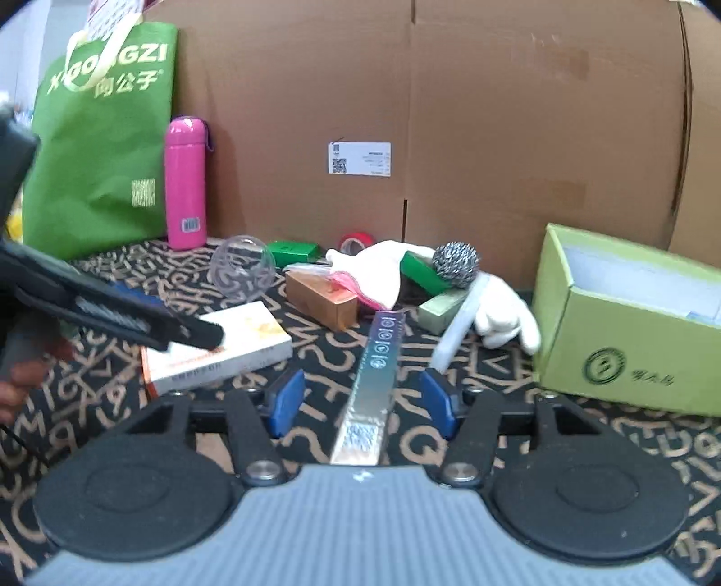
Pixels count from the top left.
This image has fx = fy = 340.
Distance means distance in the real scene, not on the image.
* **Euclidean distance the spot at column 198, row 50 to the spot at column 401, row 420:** 571 mm
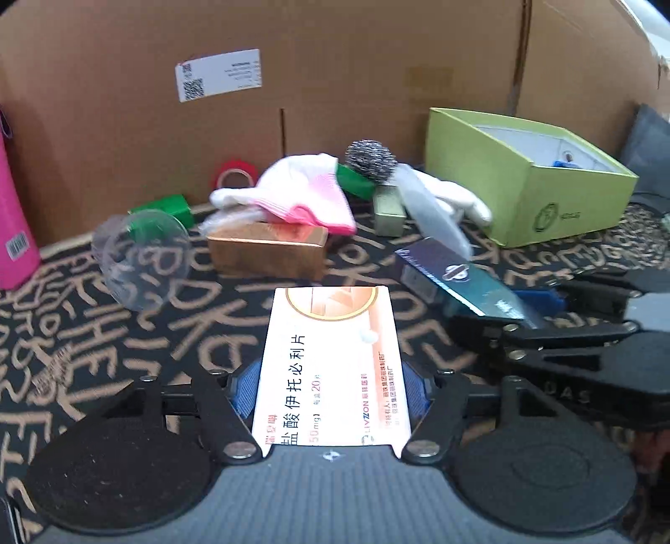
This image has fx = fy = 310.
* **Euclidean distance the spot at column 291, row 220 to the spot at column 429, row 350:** 123 mm
